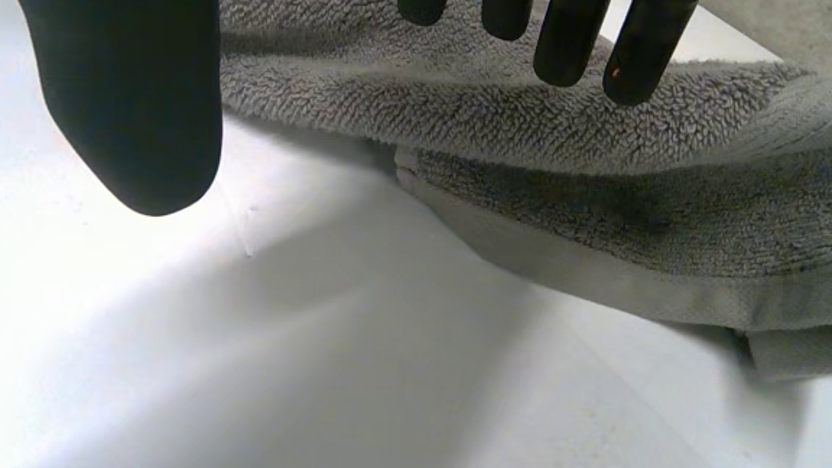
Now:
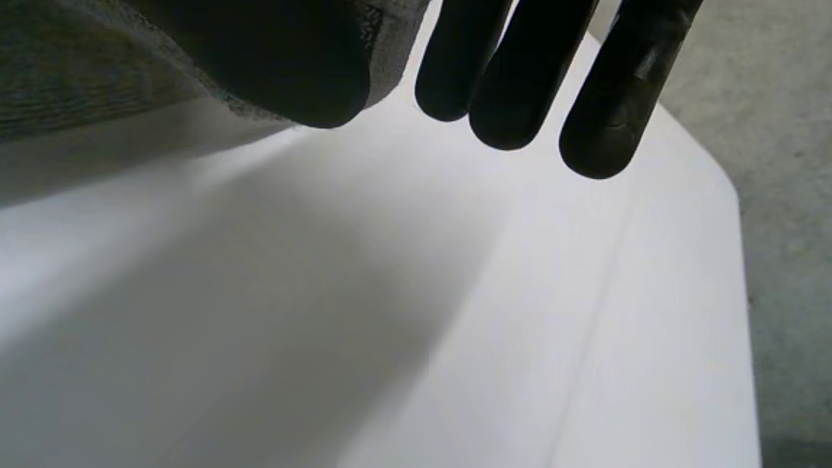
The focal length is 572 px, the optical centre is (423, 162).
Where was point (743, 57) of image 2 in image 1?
out of view
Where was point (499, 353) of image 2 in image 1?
out of view
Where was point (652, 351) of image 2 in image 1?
out of view
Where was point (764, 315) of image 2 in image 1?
out of view
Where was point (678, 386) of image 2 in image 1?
out of view
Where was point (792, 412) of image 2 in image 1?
out of view
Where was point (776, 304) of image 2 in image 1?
out of view
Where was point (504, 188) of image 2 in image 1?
out of view
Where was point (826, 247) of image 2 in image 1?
out of view
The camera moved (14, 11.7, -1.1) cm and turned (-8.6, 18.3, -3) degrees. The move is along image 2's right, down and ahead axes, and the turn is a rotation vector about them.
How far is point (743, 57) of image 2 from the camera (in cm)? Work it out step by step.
Match in image 1: out of view, so can't triangulate
Estimated depth ≈ 61.7 cm
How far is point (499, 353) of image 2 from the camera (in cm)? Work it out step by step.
Match in image 1: out of view, so can't triangulate
Estimated depth ≈ 24.4 cm
